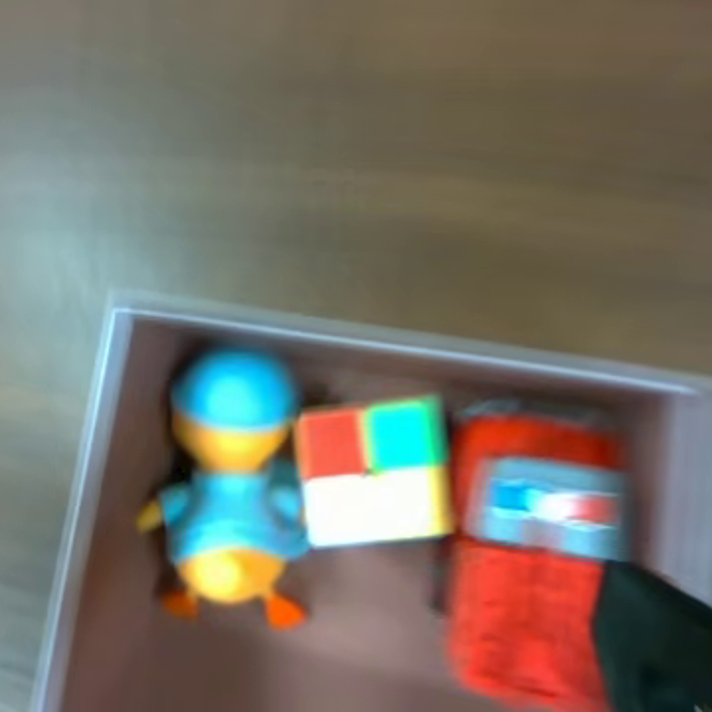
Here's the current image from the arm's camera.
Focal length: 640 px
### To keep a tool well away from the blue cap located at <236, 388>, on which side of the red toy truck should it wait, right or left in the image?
right

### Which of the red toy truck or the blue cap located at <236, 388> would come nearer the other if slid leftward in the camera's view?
the red toy truck

